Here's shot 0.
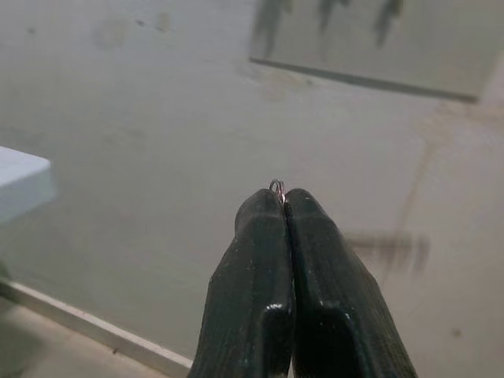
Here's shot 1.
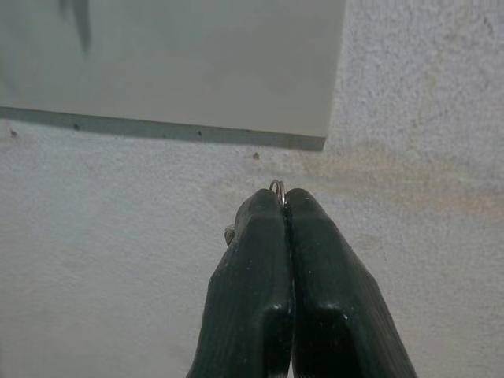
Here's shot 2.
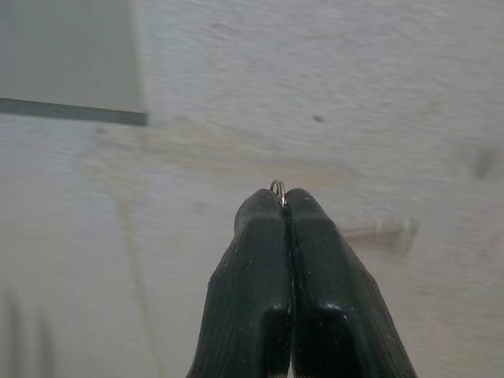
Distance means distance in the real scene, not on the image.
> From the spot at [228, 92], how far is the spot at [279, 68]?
About 2.7 cm.
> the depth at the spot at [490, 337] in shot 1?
About 17.5 cm.
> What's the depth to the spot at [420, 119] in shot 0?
About 38.0 cm.
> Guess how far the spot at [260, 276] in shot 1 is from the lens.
About 6.1 cm.
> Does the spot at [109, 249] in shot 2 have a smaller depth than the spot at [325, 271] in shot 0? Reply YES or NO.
NO.
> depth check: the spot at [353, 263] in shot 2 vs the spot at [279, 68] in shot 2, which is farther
The spot at [279, 68] in shot 2.
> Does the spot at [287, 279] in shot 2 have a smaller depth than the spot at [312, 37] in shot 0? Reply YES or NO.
YES.
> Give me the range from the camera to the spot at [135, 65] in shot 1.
About 15.0 cm.
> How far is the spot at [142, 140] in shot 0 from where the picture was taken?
About 54.8 cm.
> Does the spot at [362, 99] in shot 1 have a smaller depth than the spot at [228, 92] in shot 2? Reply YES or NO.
YES.
